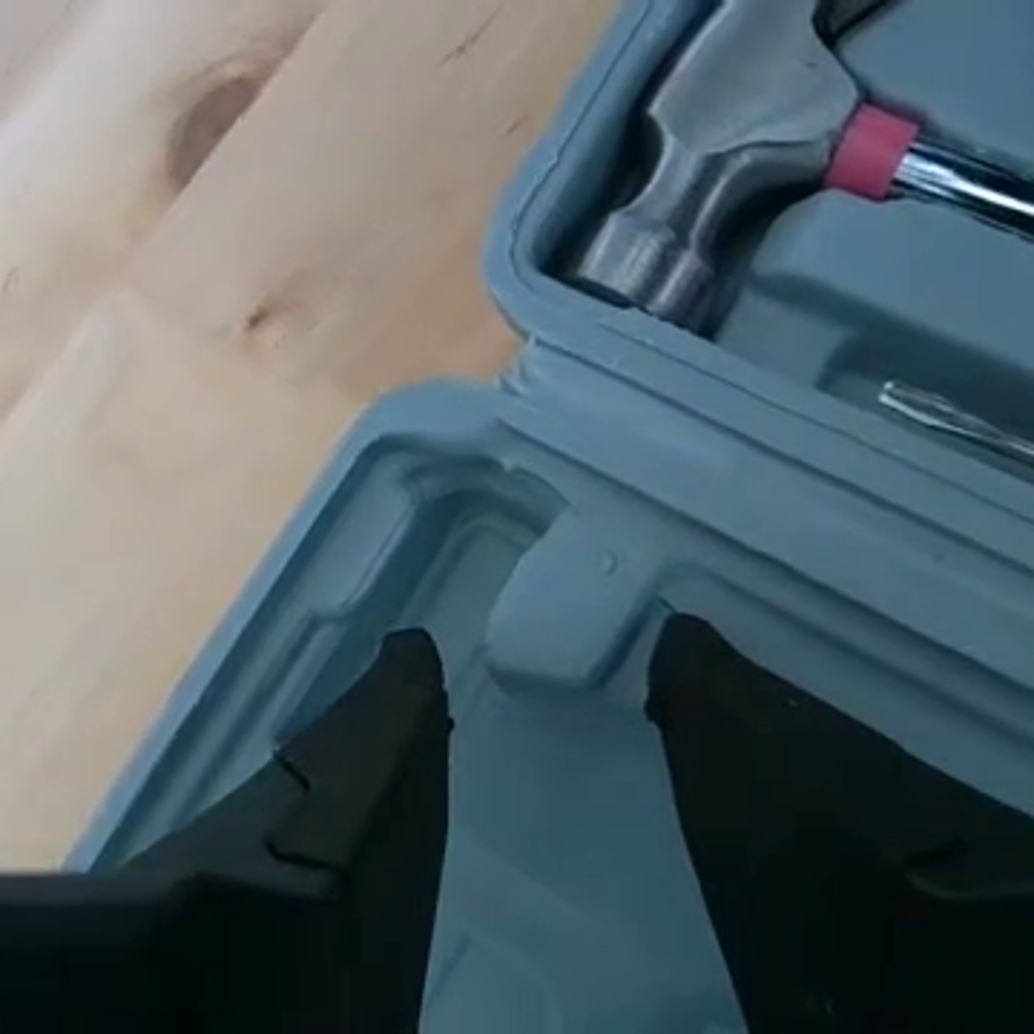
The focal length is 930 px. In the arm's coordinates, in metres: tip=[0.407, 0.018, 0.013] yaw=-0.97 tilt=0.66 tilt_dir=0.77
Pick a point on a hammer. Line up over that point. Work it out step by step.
Hammer: pixel (762, 124)
Where the gripper would land: (564, 690)
Offset right in the picture: about 0.028 m
Offset up in the picture: about 0.073 m
Picture right, in the arm's axes = (cos(yaw), sin(yaw)) = (cos(-0.97), sin(-0.97)) = (0.565, -0.825)
Picture up, in the arm's axes = (-sin(yaw), cos(yaw)) = (0.825, 0.565)
Move = offset right * picture right + offset up * picture up = 0.028 * (0.565, -0.825) + 0.073 * (0.825, 0.565) = (0.076, 0.018) m
New position = tip + move = (0.407, 0.018) + (0.076, 0.018) = (0.483, 0.036) m
Distance to move = sqrt(0.076^2 + 0.018^2) = 0.078 m
Lined up before moving (within 0.02 m)? 0.078 >= 0.02, so no
